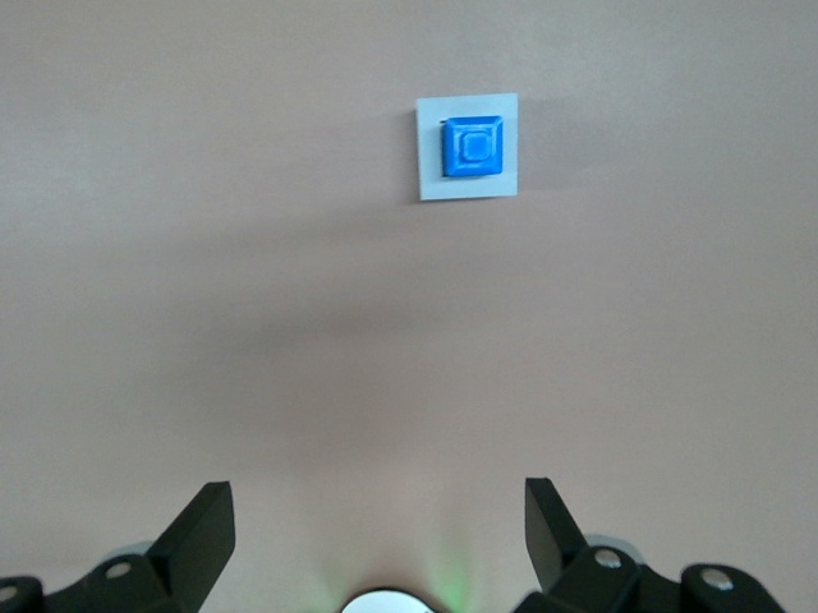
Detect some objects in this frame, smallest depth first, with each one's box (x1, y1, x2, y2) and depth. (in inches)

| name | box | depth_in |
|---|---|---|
| blue square block | [442, 116, 502, 178] | 17.3 |
| light blue square block | [417, 93, 518, 201] | 17.7 |

